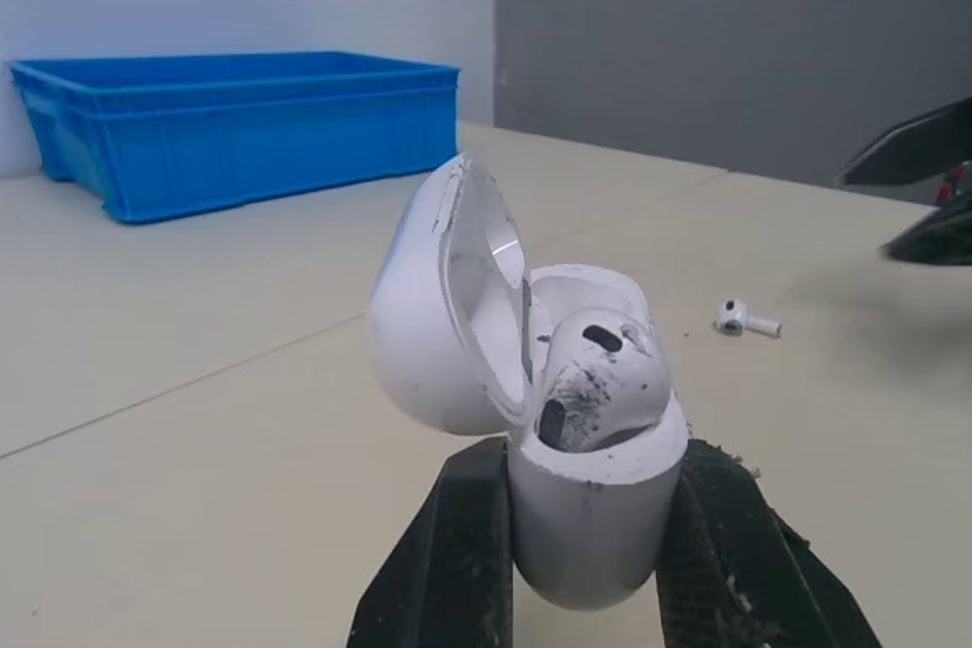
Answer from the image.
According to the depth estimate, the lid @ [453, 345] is 7 cm from the camera.
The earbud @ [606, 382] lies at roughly 7 cm from the camera.
